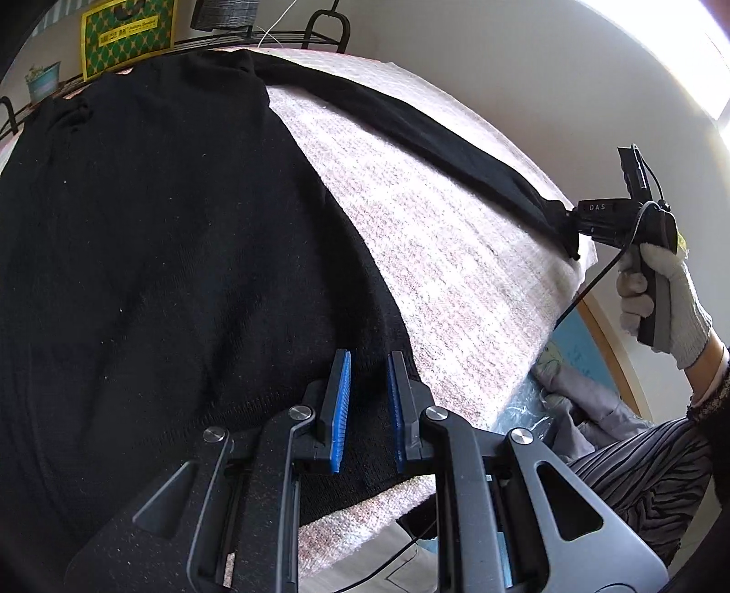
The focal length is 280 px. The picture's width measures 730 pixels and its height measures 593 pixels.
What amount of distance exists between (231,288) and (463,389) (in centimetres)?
12.8

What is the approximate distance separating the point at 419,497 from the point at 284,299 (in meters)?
0.11

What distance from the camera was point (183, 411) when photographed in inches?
3.32

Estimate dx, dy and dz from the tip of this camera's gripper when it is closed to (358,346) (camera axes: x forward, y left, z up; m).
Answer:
(-0.008, 0.004, 0.008)

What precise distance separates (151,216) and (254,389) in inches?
4.16

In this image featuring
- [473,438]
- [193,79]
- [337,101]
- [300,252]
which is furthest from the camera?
[337,101]

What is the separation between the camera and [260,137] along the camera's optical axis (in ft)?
0.56

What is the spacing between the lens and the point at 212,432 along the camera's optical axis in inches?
2.53

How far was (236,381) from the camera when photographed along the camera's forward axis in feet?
0.32

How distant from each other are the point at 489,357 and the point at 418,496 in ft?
0.30

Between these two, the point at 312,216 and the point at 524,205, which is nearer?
the point at 312,216

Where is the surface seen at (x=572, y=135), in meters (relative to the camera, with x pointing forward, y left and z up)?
(0.648, -0.690, 0.509)

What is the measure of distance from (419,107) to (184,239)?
387mm

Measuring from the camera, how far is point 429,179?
23.5 cm

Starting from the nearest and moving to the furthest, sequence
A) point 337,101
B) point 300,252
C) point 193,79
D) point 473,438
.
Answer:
point 473,438, point 300,252, point 193,79, point 337,101

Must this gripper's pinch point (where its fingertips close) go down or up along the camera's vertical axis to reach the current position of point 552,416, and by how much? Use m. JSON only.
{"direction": "down", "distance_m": 0.215}

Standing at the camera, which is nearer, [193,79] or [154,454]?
[154,454]

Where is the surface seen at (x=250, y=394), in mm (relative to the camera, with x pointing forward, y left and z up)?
(98, 46, -43)

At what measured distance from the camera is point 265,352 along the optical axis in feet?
0.36

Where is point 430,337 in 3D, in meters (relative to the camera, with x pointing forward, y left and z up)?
(0.146, -0.034, -0.027)

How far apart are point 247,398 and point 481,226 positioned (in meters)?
0.21

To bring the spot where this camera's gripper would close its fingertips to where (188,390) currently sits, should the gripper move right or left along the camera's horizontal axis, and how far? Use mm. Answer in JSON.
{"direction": "left", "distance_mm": 71}

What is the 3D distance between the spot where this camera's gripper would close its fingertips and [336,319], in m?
0.03

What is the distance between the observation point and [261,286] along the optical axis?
12.5 cm

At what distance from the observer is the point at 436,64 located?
91.1 cm

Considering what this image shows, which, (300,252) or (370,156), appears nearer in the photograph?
(300,252)

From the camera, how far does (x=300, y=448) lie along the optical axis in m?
0.07
